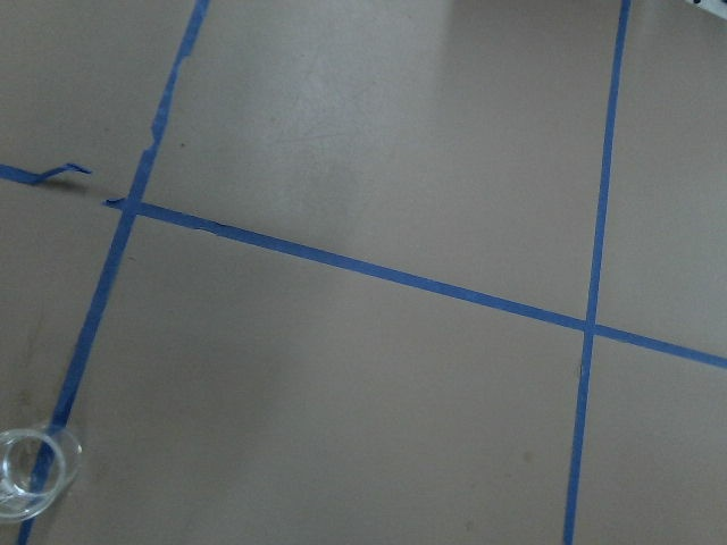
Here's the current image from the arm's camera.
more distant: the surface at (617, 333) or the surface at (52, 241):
surface at (617, 333)
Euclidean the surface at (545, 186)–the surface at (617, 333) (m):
0.151
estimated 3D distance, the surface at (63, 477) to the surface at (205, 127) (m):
0.268
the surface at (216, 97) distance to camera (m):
0.420
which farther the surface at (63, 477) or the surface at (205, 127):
surface at (205, 127)
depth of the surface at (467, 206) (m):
0.465
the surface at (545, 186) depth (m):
0.491
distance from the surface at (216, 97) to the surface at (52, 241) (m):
0.163
